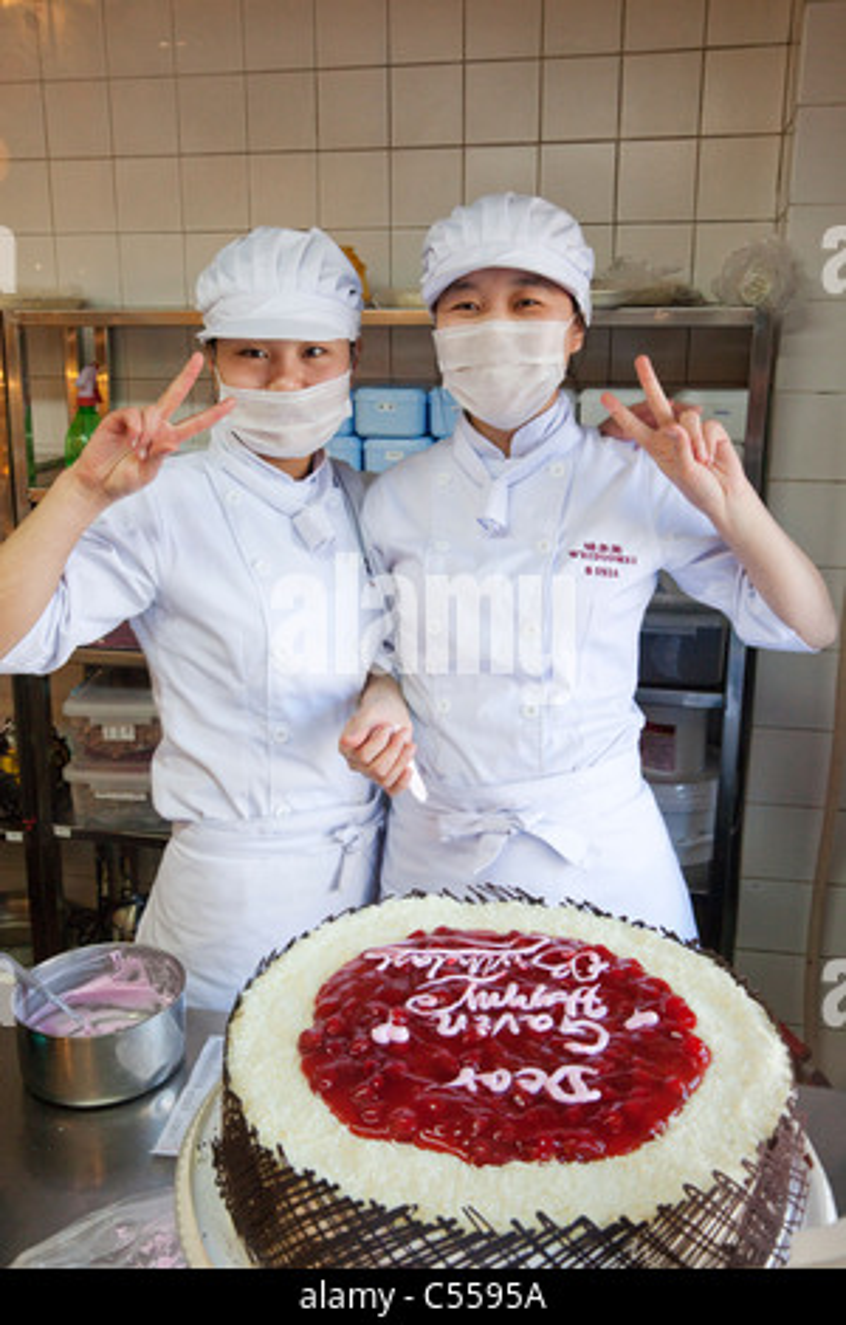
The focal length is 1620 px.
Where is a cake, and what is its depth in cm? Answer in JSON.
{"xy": [503, 1098], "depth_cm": 139.3}
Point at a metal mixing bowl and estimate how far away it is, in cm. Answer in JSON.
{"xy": [108, 1050], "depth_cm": 156.7}
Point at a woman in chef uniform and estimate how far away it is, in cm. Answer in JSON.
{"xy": [551, 584], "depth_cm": 201.2}
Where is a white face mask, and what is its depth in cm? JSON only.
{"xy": [503, 367], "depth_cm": 195.9}
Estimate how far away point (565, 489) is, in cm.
204.5
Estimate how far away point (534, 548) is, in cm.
202.5
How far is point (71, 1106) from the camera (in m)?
1.58
